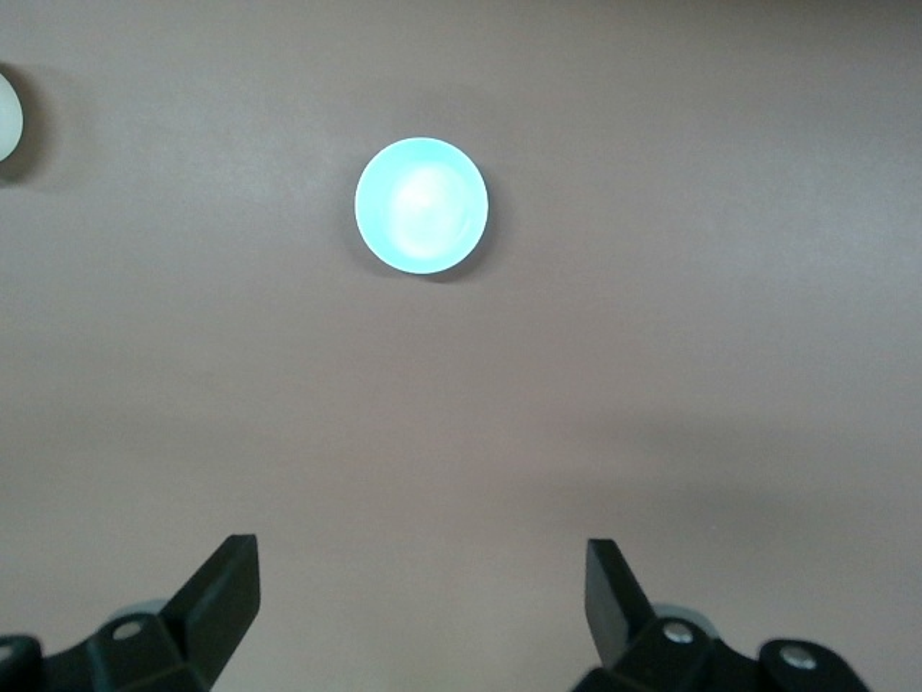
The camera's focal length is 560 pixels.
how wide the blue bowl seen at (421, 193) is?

12.1 centimetres.

